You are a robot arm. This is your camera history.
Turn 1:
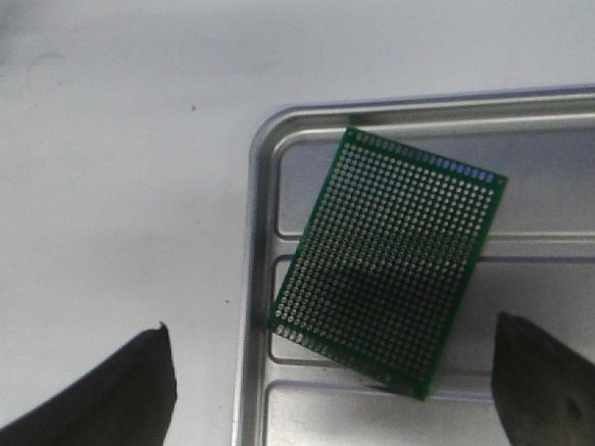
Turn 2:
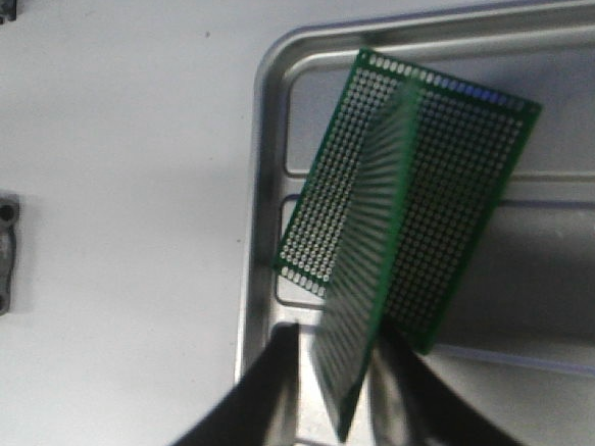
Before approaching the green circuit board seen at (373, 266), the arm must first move 0.8 cm right and 2.4 cm up.
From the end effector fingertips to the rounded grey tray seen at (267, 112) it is 9.7 cm.
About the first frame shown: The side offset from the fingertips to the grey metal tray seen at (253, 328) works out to 2.9 cm left.
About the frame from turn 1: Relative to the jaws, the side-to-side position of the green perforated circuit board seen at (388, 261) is 1.9 cm right.
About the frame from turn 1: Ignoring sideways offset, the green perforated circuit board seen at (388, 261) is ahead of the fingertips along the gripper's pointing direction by 6.3 cm.
